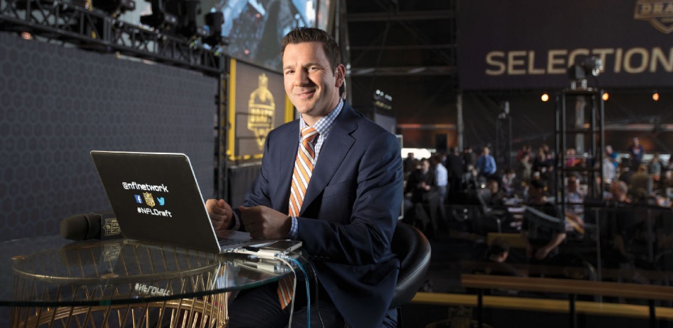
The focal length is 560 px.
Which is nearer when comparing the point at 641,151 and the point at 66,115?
the point at 66,115

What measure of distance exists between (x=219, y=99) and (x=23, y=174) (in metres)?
3.50

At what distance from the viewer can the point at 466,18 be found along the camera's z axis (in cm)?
1138

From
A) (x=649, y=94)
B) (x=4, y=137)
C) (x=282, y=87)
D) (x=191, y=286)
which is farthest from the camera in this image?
(x=649, y=94)

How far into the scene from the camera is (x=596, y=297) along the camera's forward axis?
381 cm

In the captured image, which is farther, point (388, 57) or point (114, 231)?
point (388, 57)

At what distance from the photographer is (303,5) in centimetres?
1043

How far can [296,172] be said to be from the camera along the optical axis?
181 centimetres

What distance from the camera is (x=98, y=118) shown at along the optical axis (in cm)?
470

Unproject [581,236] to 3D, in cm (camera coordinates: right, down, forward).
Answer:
(177, 52, 407)

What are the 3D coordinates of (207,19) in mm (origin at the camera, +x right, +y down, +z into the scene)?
(-1518, -1690, 6609)

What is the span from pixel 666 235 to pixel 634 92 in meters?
10.2

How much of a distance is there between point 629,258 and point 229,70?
17.4ft

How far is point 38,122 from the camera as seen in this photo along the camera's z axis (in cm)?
402

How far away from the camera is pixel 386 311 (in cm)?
162

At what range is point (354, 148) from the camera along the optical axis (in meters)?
1.68

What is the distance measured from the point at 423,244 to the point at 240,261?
2.48 ft

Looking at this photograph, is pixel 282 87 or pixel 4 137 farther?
pixel 282 87

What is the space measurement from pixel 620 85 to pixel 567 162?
2.12 metres

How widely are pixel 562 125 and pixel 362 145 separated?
19.4 ft

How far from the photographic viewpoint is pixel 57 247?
1.50 m

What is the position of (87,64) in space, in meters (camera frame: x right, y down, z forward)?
(-2.00, -0.80, 4.52)

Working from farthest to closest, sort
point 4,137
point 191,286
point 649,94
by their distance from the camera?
point 649,94
point 4,137
point 191,286
